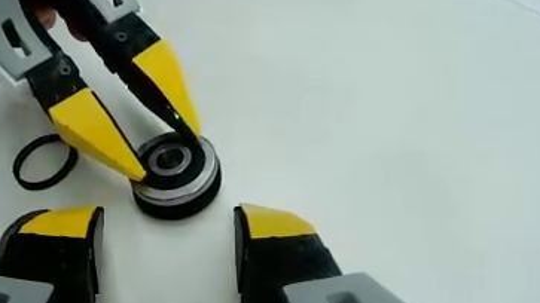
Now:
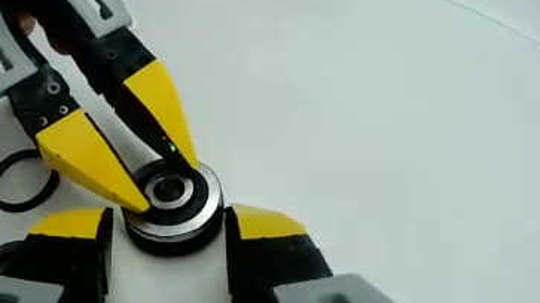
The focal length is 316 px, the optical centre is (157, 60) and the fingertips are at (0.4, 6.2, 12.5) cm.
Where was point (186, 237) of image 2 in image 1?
[185, 199]
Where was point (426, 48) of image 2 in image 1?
[427, 24]
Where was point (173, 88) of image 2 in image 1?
[176, 64]
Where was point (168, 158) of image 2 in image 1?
[174, 126]
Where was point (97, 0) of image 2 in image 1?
out of view
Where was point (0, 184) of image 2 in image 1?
[25, 166]
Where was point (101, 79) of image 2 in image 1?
[114, 59]
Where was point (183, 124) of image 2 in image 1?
[186, 95]
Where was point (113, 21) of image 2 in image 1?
[123, 8]
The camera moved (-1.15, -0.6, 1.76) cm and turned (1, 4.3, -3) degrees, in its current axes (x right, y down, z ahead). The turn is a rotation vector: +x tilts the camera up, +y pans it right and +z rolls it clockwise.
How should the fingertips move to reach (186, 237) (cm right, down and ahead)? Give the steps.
Match in image 1: (185, 199)
Lens distortion: significant, but it mostly cancels in the depth
Corrected for the turn = (185, 199) rotated by (-1, -4.3, 3) degrees = (154, 206)
Parallax in x = 154 − 186 = -32 px
Pixels from centre = 154 − 157 = -3 px
Depth = (focal length × move right − pixels from centre × move ahead) ÷ parallax = (316 × (-1.15) − (-3) × 1.76) ÷ (-32) = (-363.4 − (-5.28)) ÷ (-32) = -358.12 ÷ (-32) = 11.2 cm
Right of the camera ≈ 1.2 cm
Down from the camera ≈ 7.1 cm
From the fingertips = (right, down, depth) − fingertips = (1.2, 7.1, 11.2) − (0.4, 6.2, 12.5) = (0.8, 0.9, -1.3) cm
Between the fingers? yes
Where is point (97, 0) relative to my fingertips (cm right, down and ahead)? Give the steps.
Match in image 1: out of view, so can't triangulate
Depth ≈ 15.0 cm
Right of the camera = (x − centre x) × depth ÷ focal length = (97 − 157) × 15.0 ÷ 316 = -2.8 cm
Down from the camera = (y − centre y) × depth ÷ focal length = (0 − 60) × 15.0 ÷ 316 = -2.8 cm
From the fingertips = (right, down, depth) − fingertips = (-2.8, -2.8, 15.0) − (0.4, 6.2, 12.5) = (-3.2, -9.0, 2.5) cm
Between the fingers? no
